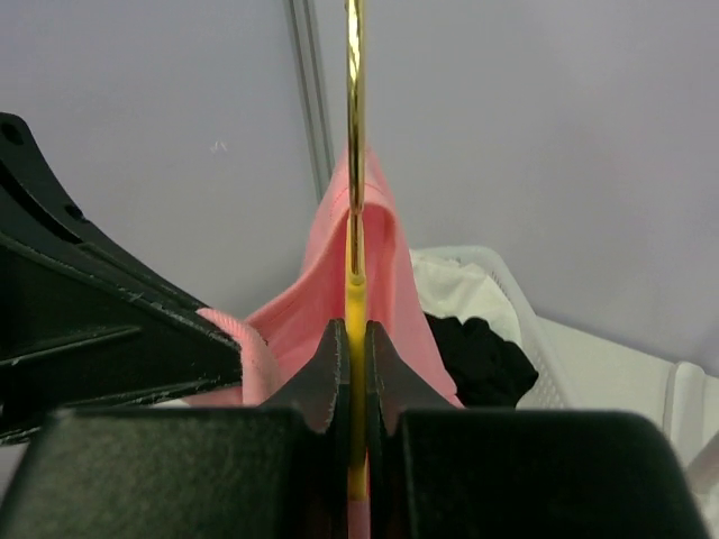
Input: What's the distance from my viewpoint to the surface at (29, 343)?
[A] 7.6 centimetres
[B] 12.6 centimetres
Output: [B] 12.6 centimetres
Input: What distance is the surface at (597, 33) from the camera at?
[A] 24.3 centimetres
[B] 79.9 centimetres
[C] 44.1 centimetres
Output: [C] 44.1 centimetres
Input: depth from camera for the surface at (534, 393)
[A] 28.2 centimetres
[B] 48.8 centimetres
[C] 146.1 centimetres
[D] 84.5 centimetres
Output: [B] 48.8 centimetres
